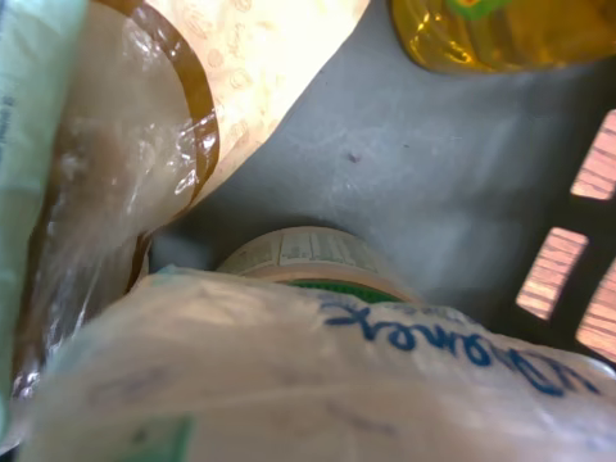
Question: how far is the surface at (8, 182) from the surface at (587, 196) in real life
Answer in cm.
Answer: 13.9 centimeters.

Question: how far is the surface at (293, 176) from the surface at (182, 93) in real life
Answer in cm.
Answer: 4.4 centimeters.

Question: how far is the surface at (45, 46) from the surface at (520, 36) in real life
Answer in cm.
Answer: 9.3 centimeters.

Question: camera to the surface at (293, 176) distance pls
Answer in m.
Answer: 0.131 meters.

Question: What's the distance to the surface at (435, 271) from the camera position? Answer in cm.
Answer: 14.3 centimeters.

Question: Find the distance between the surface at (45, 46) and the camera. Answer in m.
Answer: 0.075 meters.

